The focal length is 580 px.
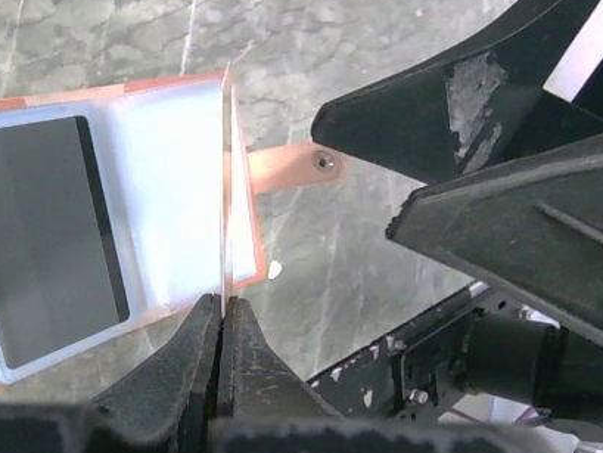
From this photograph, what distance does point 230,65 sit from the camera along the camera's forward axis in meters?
0.287

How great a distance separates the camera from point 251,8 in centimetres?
29.6

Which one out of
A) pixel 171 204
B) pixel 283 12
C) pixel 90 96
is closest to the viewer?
pixel 90 96

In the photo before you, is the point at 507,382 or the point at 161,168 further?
the point at 507,382

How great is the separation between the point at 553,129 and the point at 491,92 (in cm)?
2.6

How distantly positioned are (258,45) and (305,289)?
13.8cm

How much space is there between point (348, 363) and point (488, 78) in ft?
0.708

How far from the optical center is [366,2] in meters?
0.365

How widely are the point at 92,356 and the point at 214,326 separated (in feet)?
0.450

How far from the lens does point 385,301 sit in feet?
1.304

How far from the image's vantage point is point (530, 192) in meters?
0.143

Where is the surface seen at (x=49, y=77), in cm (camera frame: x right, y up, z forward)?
(-9.9, 5.8, 21.9)

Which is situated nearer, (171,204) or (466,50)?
(466,50)

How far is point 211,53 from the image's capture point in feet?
0.912

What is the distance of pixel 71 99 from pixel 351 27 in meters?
0.194

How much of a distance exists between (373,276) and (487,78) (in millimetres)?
197

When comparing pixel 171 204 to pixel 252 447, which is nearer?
pixel 252 447

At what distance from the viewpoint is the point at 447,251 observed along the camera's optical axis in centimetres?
14.7

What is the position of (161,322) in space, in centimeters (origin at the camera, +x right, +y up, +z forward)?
(-6.5, -4.4, 26.0)

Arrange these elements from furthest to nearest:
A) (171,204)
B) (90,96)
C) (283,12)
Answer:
1. (283,12)
2. (171,204)
3. (90,96)

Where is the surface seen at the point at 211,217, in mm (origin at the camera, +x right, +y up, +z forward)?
(-42, 4, 265)

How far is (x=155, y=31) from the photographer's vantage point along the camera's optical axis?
0.254 meters

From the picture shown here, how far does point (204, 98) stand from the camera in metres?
0.260
